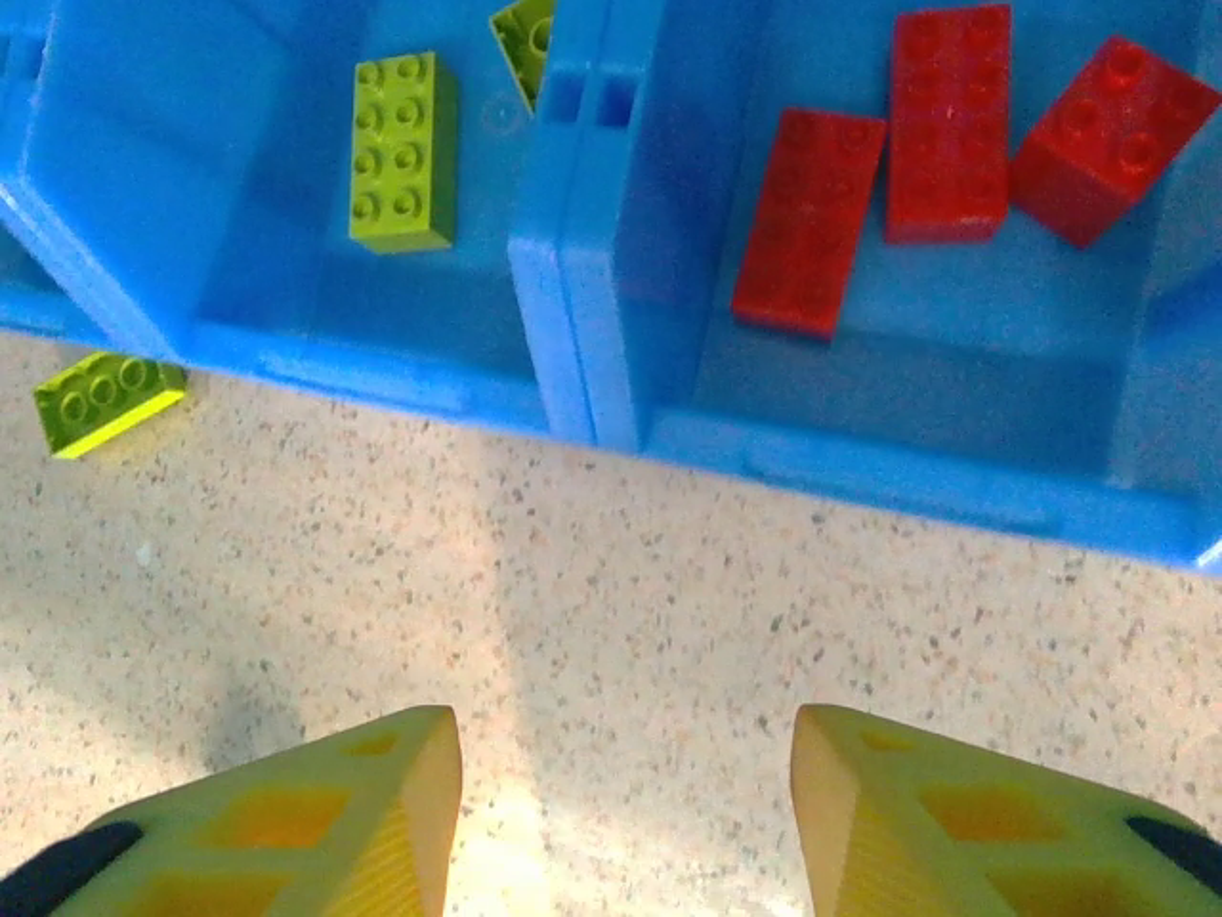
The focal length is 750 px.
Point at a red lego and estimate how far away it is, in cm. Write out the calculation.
Position in the image: (1104, 142)
Endpoints: (1058, 99), (1156, 181)
Size in the image = √((1156 − 1058)² + (181 − 99)²) = 128 px
Real size ≈ 3.2 cm
Depth = focal length × real size / size in the image = 750 × 3.2 / 128 = 18.8 cm
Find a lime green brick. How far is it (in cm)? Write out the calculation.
Position in the image: (405, 109)
Endpoints: (401, 251), (407, 57)
Size in the image = √((407 − 401)² + (251 − 57)²) = 194 px
Real size ≈ 6.6 cm
Depth = focal length × real size / size in the image = 750 × 6.6 / 194 = 25.5 cm
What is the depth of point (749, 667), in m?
0.24
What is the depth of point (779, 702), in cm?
23.9
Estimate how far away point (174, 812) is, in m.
0.07
